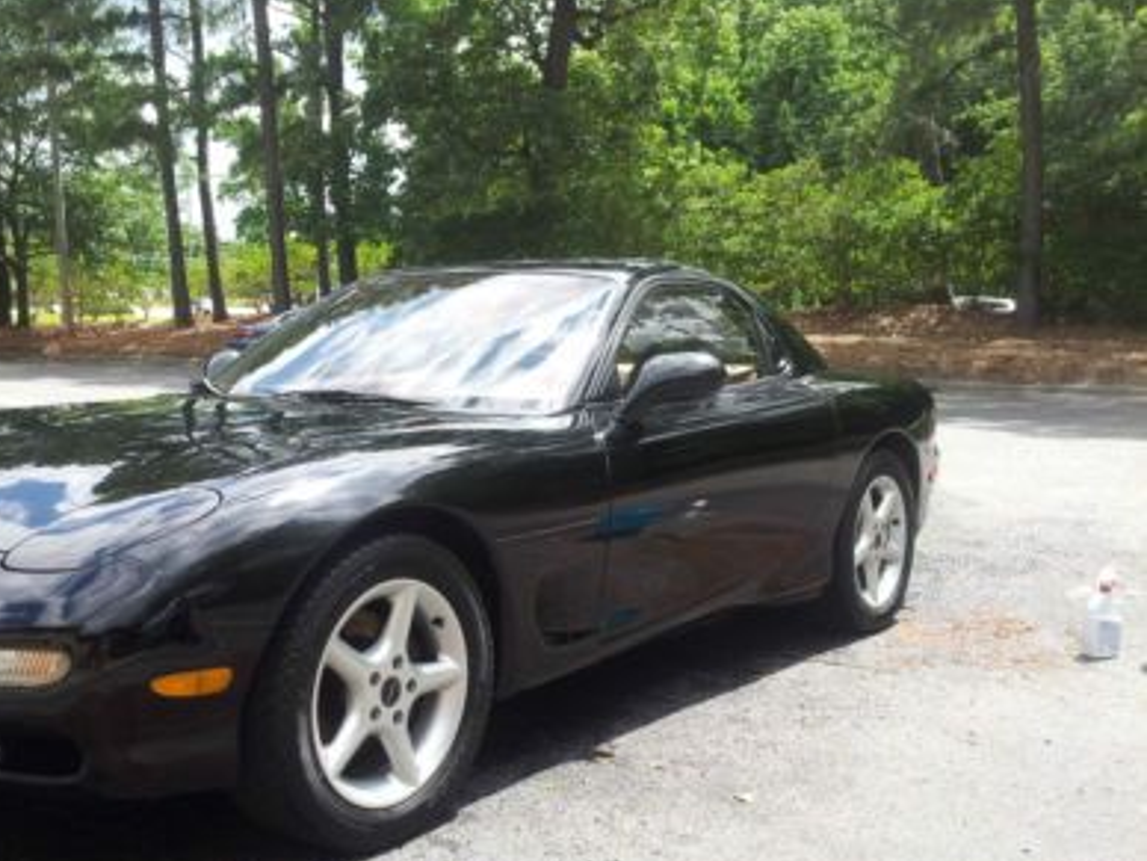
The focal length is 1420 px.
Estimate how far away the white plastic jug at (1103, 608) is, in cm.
477.7
